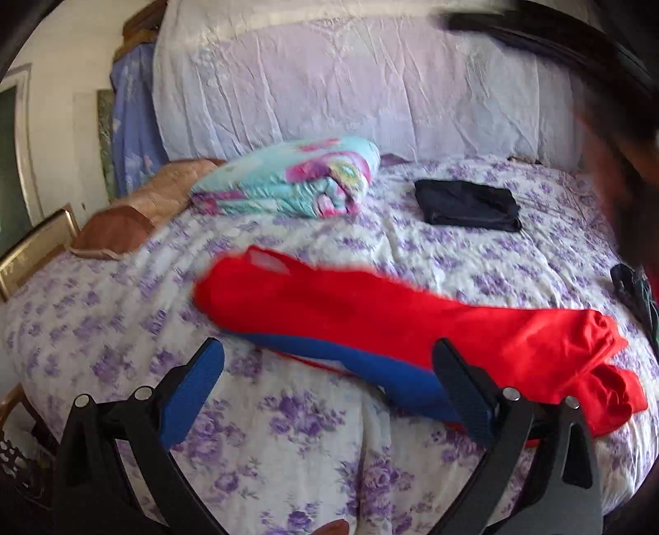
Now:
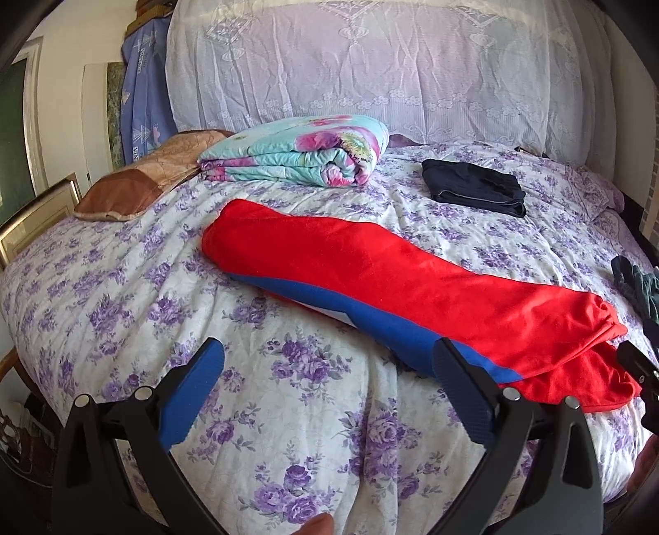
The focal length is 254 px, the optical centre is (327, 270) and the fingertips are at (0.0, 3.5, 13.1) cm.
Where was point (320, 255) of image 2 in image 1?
[314, 306]
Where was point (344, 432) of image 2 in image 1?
[341, 479]
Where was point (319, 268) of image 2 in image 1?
[313, 320]
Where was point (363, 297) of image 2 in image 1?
[358, 344]
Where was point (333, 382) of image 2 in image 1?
[328, 435]
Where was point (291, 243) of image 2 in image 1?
[284, 296]
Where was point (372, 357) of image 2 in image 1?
[365, 407]
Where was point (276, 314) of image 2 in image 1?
[271, 368]
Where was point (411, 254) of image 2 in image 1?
[405, 295]
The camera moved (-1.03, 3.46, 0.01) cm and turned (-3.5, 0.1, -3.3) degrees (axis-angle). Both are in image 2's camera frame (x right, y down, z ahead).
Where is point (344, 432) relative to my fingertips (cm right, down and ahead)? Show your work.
Same point in image 1: (341, 479)
Lens distortion: too large to triangulate
Estimated depth ~ 14.7 cm
Right of the camera ~ 1.2 cm
Down from the camera ~ 11.0 cm
Offset = (right, down, depth) - fingertips = (1.2, 11.0, 14.7) - (0.0, 3.5, 13.1) = (1.2, 7.5, 1.6) cm
Between the fingers? no
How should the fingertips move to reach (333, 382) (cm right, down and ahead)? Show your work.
Same point in image 1: (328, 435)
Lens distortion: too large to triangulate
Estimated depth ~ 17.2 cm
Right of the camera ~ 0.4 cm
Down from the camera ~ 8.1 cm
Offset = (right, down, depth) - fingertips = (0.4, 8.1, 17.2) - (0.0, 3.5, 13.1) = (0.4, 4.6, 4.1) cm
Between the fingers? no
